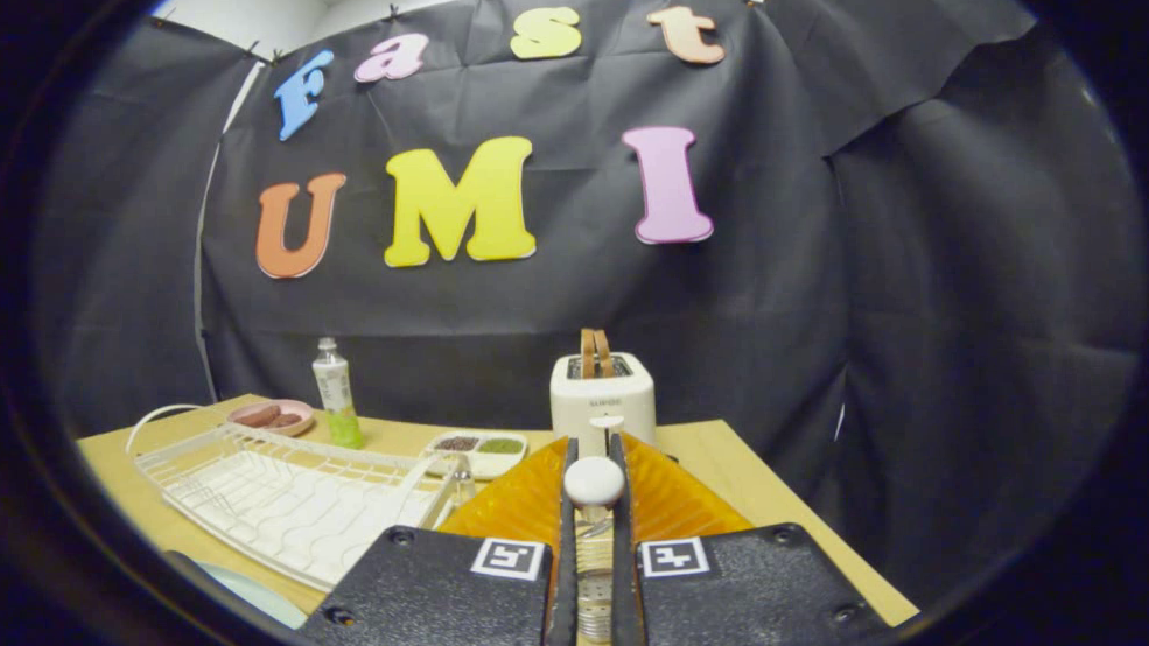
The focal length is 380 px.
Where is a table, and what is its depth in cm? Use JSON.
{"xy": [738, 453], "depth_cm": 48.3}
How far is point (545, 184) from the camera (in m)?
0.763
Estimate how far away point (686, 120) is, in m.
0.774
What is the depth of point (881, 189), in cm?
58.1
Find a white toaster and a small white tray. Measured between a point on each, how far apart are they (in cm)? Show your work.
White toaster: pixel (603, 394), depth ≈ 38.6 cm
Small white tray: pixel (480, 450), depth ≈ 52.6 cm
Difference across the image ≈ 25.2 cm
Depth difference = 52.6 − 38.6 = 14.0 cm
Total distance = √(difference across the image² + depth difference²) = √(25.2² + 14.0²) = 28.8 cm
